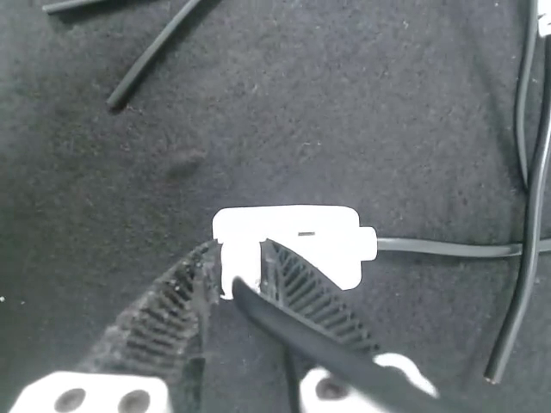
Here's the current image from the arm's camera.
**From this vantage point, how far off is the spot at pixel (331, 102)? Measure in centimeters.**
~13.7cm

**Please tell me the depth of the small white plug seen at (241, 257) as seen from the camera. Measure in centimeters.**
~12.4cm

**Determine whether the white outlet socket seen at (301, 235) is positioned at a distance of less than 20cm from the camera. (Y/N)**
Y

